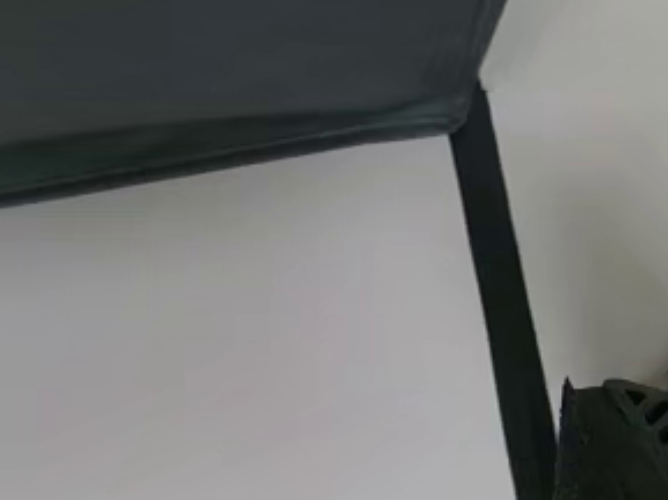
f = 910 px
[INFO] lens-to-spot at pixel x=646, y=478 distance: 9.1cm
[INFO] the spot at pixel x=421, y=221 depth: 36.8cm
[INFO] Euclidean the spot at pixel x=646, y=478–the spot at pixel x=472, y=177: 29.0cm
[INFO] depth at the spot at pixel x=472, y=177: 37.5cm
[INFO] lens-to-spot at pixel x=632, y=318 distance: 35.8cm
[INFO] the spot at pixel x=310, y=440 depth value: 33.7cm
